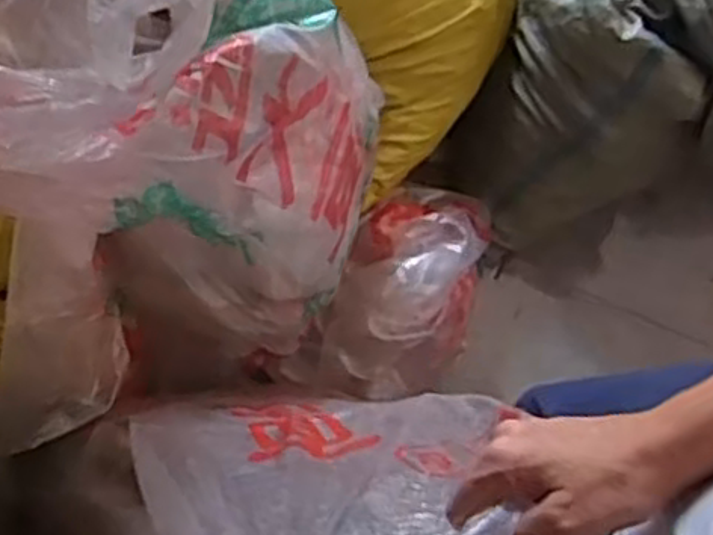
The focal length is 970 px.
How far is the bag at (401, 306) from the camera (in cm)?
123.4
